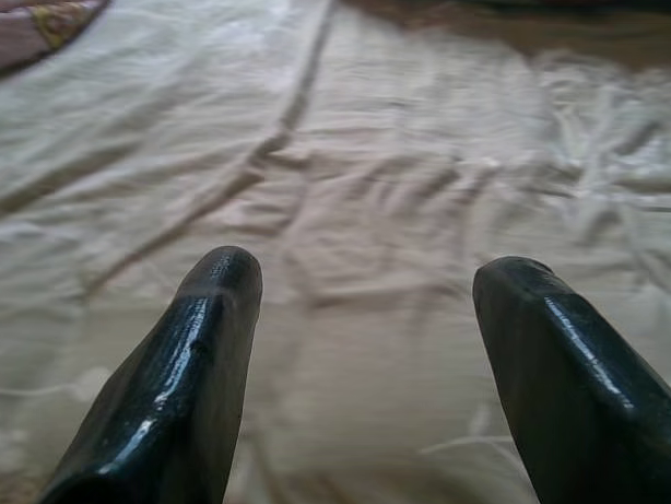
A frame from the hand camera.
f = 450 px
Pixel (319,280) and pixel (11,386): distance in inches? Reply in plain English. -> Around 7.6 inches, point to point.
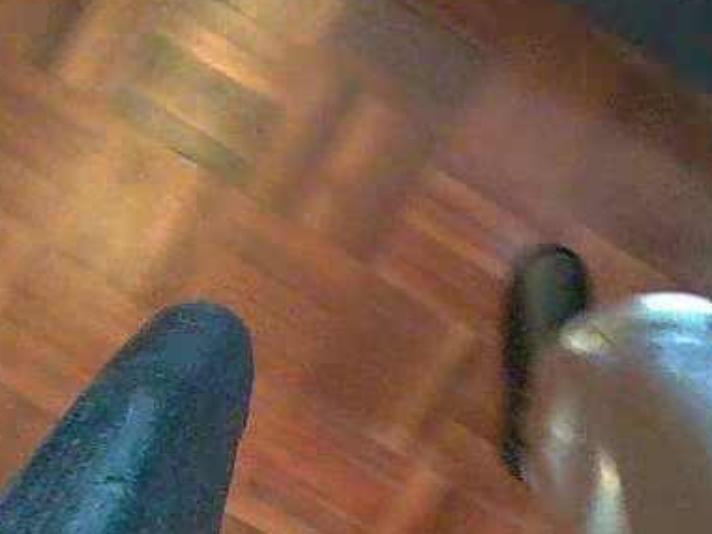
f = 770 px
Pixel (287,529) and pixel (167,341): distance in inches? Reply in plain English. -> Around 25.2 inches, point to point.
